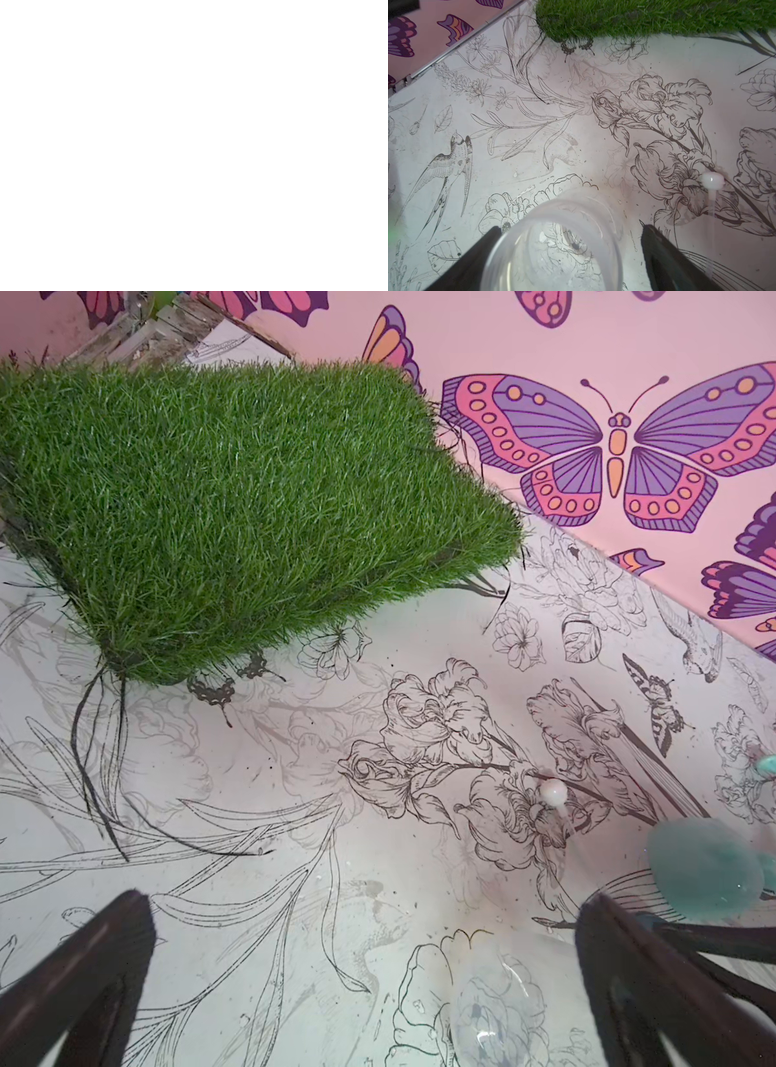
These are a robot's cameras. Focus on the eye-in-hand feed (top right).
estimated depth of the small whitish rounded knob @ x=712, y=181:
0.172 m
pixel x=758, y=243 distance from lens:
0.168 m
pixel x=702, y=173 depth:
0.189 m
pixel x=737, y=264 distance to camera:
0.166 m
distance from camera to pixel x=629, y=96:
0.223 m
